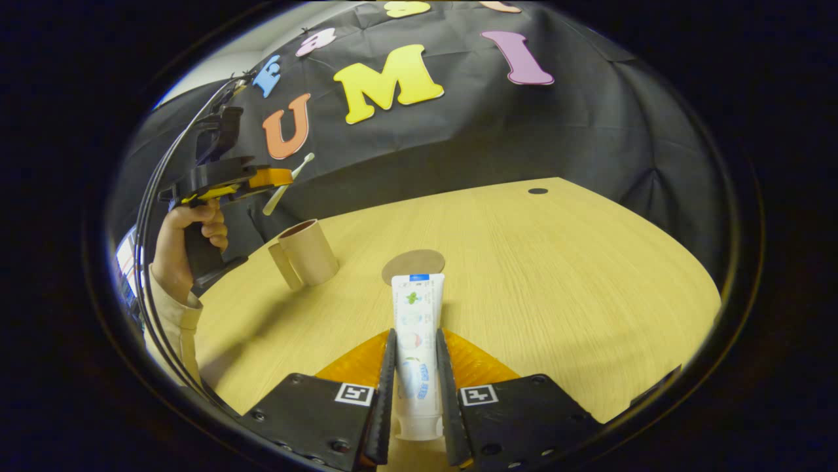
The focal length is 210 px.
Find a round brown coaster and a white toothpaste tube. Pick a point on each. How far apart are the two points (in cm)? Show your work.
Round brown coaster: pixel (423, 261), depth ≈ 30.4 cm
White toothpaste tube: pixel (417, 289), depth ≈ 14.4 cm
Difference in the image plane ≈ 0.9 cm
Depth difference = 30.4 − 14.4 = 16.0 cm
Total distance = √(difference in the image plane² + depth difference²) = √(0.9² + 16.0²) = 16.0 cm
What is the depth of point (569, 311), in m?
0.148
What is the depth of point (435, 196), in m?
0.636
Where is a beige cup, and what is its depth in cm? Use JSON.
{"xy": [301, 253], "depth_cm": 28.6}
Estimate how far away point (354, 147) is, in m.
0.624
